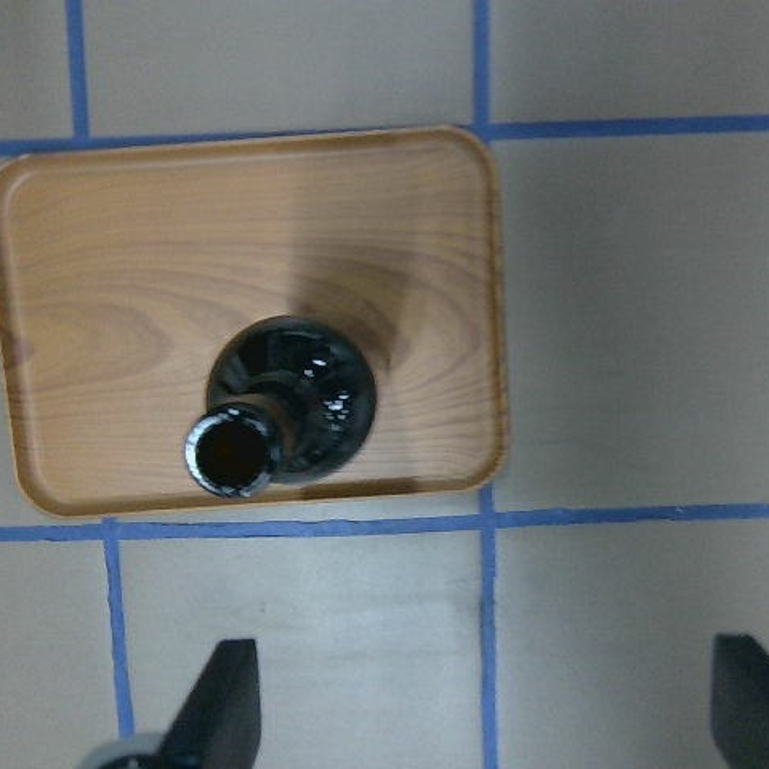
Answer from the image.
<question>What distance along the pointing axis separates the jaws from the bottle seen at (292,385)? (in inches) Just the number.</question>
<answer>7</answer>
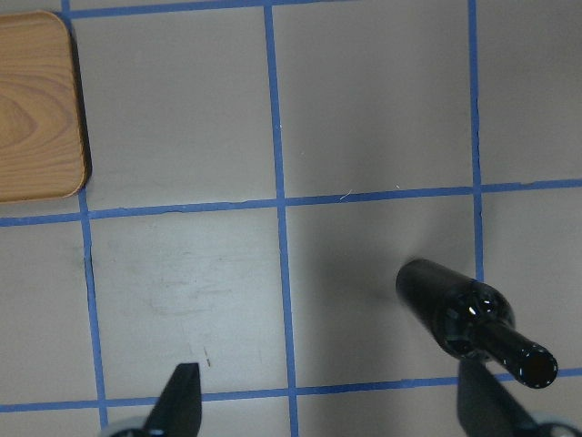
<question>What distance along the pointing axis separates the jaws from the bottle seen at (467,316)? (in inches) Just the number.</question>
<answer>7</answer>
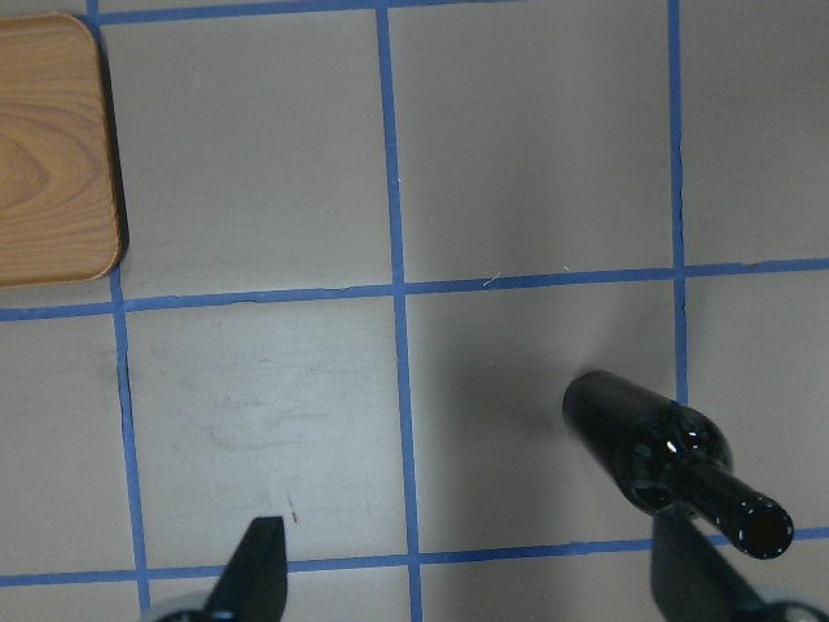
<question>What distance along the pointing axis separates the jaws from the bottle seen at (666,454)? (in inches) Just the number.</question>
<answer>7</answer>
